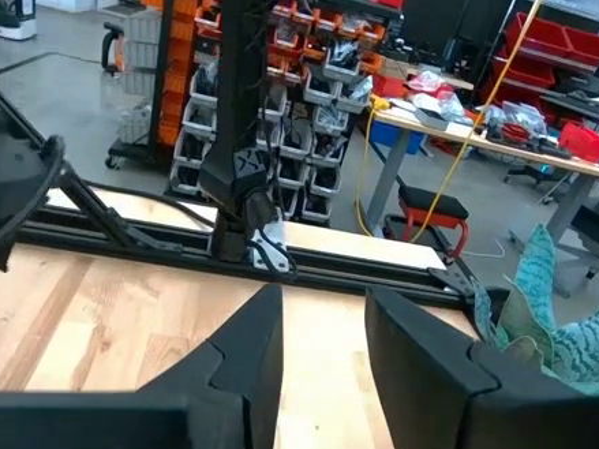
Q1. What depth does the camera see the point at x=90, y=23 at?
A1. Roughly 5179 millimeters.

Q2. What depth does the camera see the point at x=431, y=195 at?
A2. Roughly 2527 millimeters.

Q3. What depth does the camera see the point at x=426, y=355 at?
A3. Roughly 70 millimeters.

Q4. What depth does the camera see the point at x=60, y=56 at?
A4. Roughly 4251 millimeters.

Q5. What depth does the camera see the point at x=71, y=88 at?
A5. Roughly 3525 millimeters.

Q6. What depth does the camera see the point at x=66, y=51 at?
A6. Roughly 4355 millimeters.

